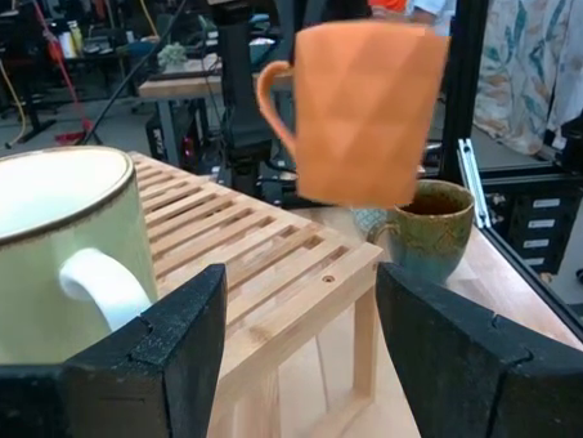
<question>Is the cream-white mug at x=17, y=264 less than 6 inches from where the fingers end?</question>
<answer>Yes</answer>
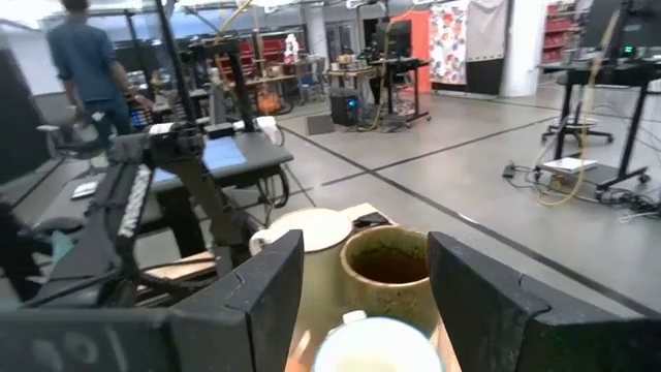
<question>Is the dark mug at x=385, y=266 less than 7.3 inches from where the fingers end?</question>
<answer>No</answer>
